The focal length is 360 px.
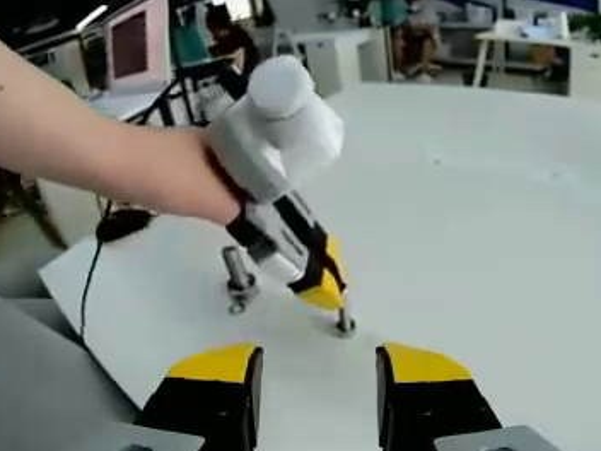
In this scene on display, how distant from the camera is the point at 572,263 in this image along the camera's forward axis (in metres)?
0.34

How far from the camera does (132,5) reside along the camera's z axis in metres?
0.73

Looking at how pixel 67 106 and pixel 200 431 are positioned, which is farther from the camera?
pixel 67 106

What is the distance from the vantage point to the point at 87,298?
0.46 m

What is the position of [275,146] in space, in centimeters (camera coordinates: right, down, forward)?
(-1.4, -4.6, 20.6)

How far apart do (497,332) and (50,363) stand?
46.1 centimetres

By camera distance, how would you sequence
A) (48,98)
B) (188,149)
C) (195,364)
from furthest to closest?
(188,149) > (48,98) > (195,364)

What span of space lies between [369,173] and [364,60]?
3486 mm

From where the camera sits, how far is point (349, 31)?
3.58m

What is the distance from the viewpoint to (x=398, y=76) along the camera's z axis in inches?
152.17

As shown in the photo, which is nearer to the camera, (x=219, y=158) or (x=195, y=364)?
(x=195, y=364)

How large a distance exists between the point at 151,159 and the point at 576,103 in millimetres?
1108

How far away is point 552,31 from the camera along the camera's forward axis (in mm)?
2167

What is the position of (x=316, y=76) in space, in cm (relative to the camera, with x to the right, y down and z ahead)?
(16.3, -149.6, 341.3)

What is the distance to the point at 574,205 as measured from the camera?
1.405 ft

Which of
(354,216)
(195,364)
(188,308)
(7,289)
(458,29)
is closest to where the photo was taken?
(195,364)

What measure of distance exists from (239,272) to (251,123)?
9.13 inches

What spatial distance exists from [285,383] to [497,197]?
1.321 feet

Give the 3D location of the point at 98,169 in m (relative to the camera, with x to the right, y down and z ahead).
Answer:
(-0.120, -0.030, 0.188)

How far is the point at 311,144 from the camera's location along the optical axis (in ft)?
0.68

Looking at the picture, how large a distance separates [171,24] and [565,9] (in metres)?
4.94

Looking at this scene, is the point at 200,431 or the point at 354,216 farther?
the point at 354,216

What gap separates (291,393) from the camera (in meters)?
0.30
